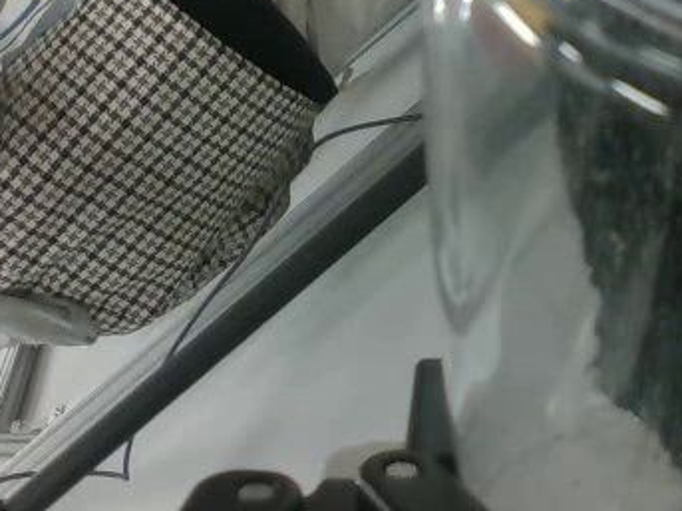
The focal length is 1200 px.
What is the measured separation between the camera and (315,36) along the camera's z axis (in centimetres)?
190.7

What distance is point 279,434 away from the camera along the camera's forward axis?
1745mm

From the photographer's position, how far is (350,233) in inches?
29.57

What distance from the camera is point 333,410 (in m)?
1.679

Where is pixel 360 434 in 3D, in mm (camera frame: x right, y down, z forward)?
(26, 230, 1566)

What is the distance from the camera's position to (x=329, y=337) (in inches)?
74.05

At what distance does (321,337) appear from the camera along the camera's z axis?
6.256ft

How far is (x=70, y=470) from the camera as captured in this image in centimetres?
77.8

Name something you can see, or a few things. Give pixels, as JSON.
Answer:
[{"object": "checked shirt", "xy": [98, 173]}]

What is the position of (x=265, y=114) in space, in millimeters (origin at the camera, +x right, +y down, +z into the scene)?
(-116, -217, 1846)

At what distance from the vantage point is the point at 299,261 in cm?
75.7
